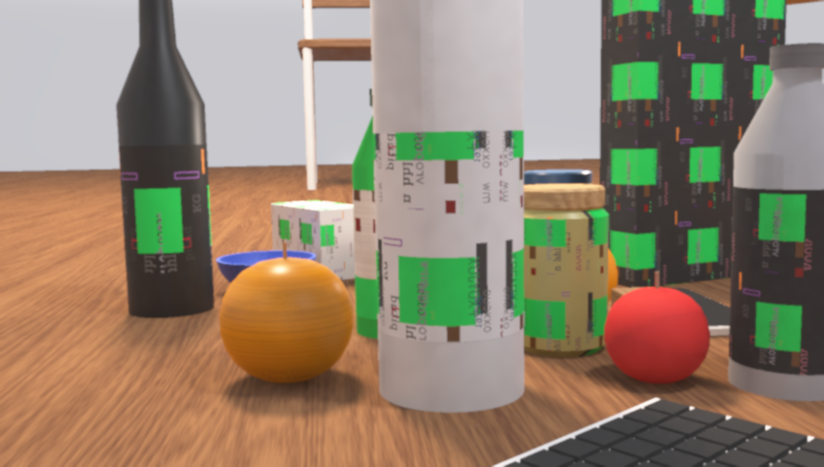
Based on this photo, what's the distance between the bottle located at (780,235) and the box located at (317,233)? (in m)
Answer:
0.516 m
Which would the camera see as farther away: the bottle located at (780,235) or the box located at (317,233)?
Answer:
the box
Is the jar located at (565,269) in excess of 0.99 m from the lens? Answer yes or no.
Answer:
no
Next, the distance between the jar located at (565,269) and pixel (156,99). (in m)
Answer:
0.376 m
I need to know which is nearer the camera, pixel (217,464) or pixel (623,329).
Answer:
pixel (217,464)
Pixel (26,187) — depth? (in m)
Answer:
2.999 m
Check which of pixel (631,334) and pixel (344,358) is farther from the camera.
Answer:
pixel (344,358)
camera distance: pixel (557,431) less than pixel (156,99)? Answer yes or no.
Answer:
yes
